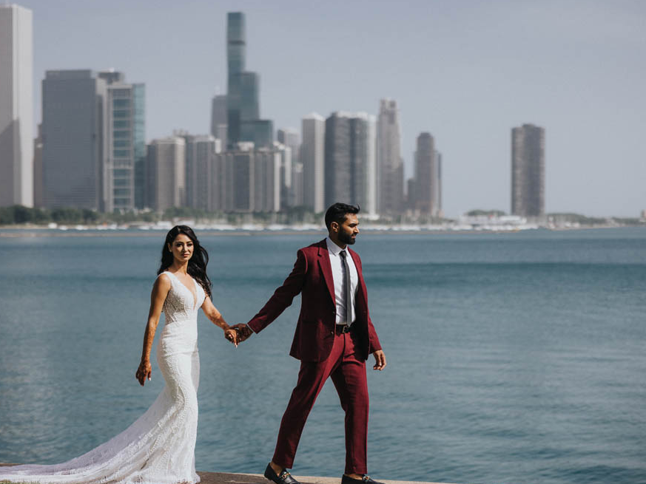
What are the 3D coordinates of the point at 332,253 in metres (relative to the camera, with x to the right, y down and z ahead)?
(0.08, 0.09, 13.63)

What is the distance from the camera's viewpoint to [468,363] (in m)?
56.1

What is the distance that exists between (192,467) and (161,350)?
3.21ft

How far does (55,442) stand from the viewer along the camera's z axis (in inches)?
1335

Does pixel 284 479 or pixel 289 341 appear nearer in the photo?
pixel 284 479

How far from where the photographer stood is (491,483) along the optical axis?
95.0ft

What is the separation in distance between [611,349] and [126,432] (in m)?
51.0

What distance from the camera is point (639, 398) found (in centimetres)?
4161

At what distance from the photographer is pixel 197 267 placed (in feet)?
46.5

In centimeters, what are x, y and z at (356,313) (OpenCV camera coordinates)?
(26, 57, 1367)

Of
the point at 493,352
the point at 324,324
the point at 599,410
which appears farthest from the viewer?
the point at 493,352

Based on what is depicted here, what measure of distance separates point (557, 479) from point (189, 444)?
16616 millimetres

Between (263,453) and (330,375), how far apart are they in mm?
18746

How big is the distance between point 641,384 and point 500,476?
58.4ft

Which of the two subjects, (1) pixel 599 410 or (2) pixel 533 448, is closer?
(2) pixel 533 448

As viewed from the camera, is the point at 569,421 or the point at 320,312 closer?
the point at 320,312

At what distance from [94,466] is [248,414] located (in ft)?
83.1

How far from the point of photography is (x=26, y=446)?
33.2 m

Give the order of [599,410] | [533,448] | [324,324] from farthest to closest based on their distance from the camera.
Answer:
[599,410] > [533,448] > [324,324]

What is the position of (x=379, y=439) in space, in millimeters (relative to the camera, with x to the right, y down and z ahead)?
(1109, 3845, 33694)

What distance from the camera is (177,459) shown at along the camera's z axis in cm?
1371

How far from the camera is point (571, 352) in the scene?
62151 millimetres

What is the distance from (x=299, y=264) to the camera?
1348 cm
